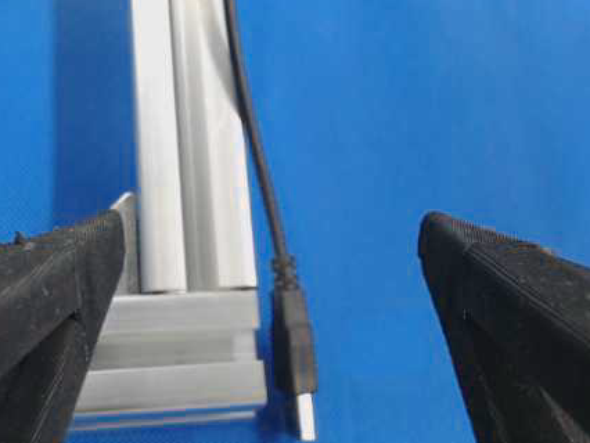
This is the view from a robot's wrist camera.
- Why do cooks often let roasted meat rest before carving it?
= Resting helps the meat hold on to its juices when it is cut.
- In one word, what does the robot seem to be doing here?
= Grasping
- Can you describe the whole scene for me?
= A black cable with a connector on its end lies on a bright blue surface. Beside it are silver metal bars, one set running up the picture and another crossing at its lower end. Two dark, fabric-like shapes come in from the left and right edges.
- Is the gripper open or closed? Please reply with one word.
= Open
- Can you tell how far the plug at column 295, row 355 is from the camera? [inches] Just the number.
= 9.3
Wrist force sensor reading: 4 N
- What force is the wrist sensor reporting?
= The wrist sensor is reporting a force of 4 N.
